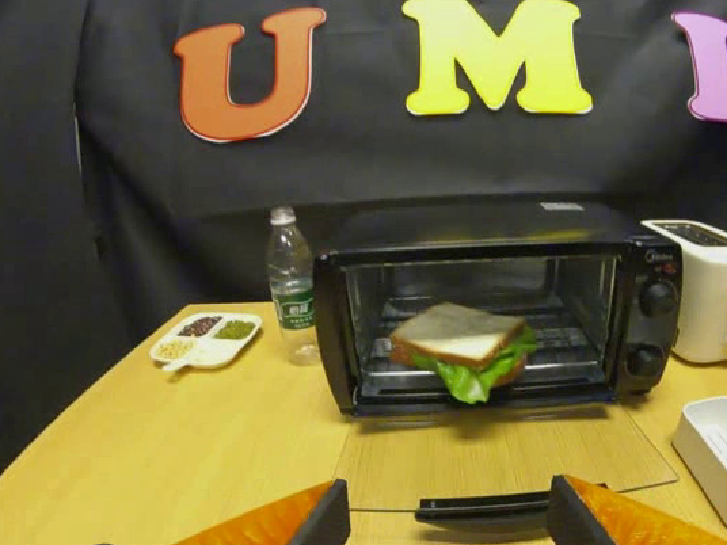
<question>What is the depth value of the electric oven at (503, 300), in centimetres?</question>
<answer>54.2 centimetres</answer>
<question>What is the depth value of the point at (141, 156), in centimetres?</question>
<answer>76.8 centimetres</answer>
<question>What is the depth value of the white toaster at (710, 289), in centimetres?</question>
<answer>35.4 centimetres</answer>
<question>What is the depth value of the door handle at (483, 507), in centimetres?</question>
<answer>23.6 centimetres</answer>
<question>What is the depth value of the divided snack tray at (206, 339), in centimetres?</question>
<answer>60.8 centimetres</answer>
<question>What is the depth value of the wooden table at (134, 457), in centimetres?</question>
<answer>37.0 centimetres</answer>
